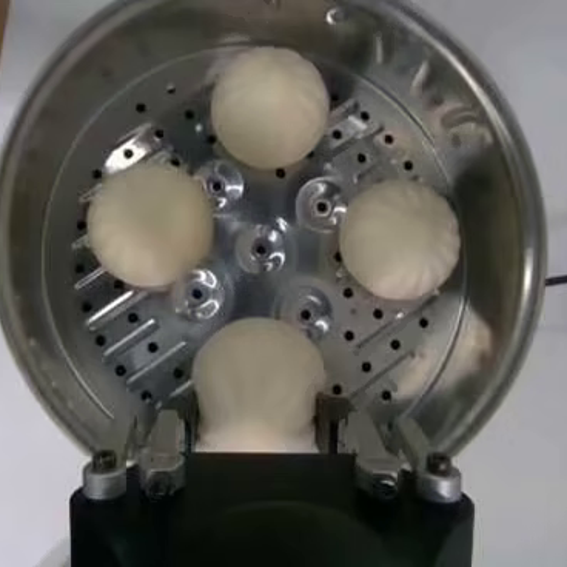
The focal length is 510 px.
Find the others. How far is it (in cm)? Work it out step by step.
Position in the image: (151, 224)
Opposite edges: (87, 224), (213, 224)
Size in the image = 213 − 87 = 126 px
True size ≈ 7.5 cm
Distance = focal length × true size / size in the image = 510 × 7.5 / 126 = 30.4 cm
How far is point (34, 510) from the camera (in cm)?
44.3
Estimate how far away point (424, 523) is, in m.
0.134
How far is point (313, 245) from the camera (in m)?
0.335
